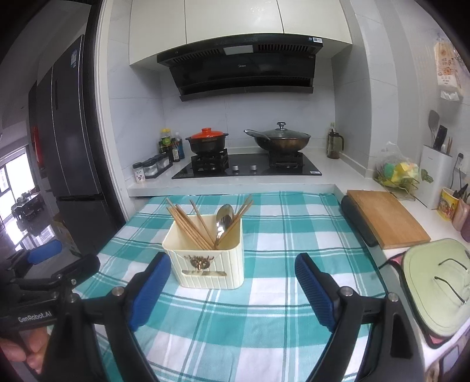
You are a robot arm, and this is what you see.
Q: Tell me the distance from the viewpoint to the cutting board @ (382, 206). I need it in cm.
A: approximately 44.2 cm
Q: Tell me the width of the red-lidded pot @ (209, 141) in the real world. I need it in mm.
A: approximately 199 mm
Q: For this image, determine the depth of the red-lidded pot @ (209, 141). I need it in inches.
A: approximately 36.0 in
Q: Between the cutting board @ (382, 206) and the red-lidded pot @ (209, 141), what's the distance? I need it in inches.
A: approximately 33.3 in
